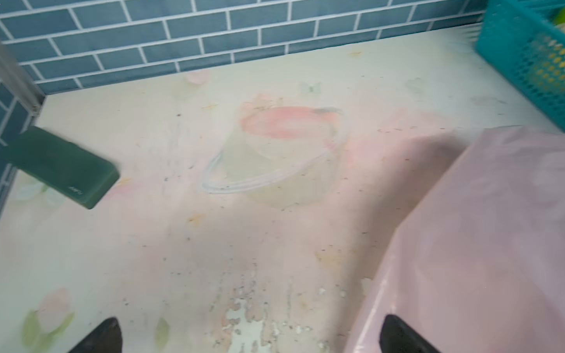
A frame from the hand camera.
what is distance of the spot at pixel (97, 304) to the camera
(A) 28.8 centimeters
(B) 14.8 centimeters
(A)
what is distance of the spot at pixel (223, 68) to the camera
(A) 53.7 centimeters
(B) 98.5 centimeters
(A)
what is distance of the spot at pixel (32, 168) to the camera
(A) 77.9 centimeters
(B) 7.4 centimeters
(C) 35.6 centimeters
(D) 16.3 centimeters
(C)
what is distance of the spot at pixel (27, 238) to the camera
(A) 22.6 centimeters
(B) 11.0 centimeters
(C) 32.3 centimeters
(D) 15.8 centimeters
(C)
what is distance of the spot at pixel (327, 312) to the camera
(A) 17.0 centimeters
(B) 30.6 centimeters
(B)
what is distance of the spot at pixel (151, 352) to the camera
(A) 27.0 centimeters
(B) 50.2 centimeters
(C) 7.8 centimeters
(D) 14.5 centimeters
(A)
